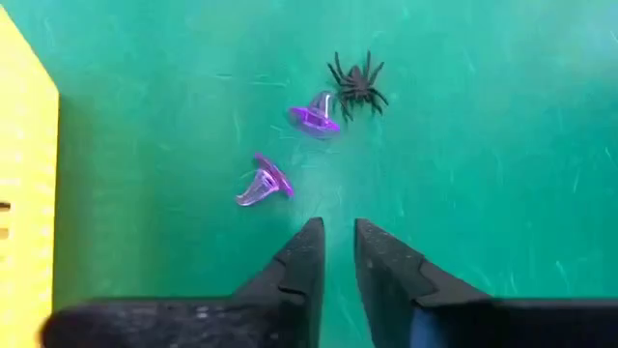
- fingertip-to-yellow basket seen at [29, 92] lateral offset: Left by 0.09 metres
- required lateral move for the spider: Right
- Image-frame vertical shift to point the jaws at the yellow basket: Up
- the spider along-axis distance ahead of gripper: 0.06 metres
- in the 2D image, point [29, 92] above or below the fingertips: Above
